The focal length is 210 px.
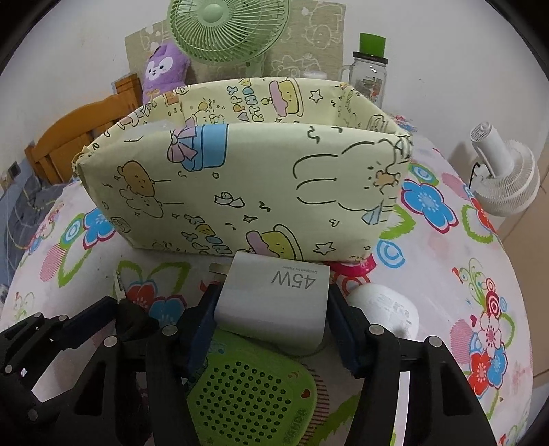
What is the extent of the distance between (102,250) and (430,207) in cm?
35.2

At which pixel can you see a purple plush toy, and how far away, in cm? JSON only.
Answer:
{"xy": [161, 73], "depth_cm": 33.6}

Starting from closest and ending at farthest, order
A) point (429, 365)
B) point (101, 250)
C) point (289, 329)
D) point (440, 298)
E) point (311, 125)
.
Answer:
point (429, 365)
point (311, 125)
point (289, 329)
point (440, 298)
point (101, 250)

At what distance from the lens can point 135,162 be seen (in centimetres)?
8.2

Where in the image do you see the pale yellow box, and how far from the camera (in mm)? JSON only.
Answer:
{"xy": [240, 191], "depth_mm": 97}

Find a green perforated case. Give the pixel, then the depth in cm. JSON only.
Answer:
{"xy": [247, 394], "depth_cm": 8.9}

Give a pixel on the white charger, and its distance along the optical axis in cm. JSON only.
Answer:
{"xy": [274, 298], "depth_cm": 10.4}

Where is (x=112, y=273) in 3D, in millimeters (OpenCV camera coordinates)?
(-142, 34, 146)

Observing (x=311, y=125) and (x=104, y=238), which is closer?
(x=311, y=125)

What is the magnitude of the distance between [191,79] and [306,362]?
637 mm

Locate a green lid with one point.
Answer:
[372,44]

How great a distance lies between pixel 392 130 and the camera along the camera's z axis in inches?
3.30

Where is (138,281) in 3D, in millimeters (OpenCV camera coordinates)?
(-107, 37, 141)

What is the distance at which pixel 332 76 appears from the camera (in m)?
0.411

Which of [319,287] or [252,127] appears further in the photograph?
[319,287]

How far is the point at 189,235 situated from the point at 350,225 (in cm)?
9.9

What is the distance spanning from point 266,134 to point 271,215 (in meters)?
0.044

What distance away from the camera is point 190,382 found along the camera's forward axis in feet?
0.301

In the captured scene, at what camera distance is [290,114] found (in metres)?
0.195

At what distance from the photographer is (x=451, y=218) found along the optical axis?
0.574ft

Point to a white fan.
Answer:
(504, 178)

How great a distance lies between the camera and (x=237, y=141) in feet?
0.251

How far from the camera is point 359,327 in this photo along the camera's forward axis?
77 millimetres
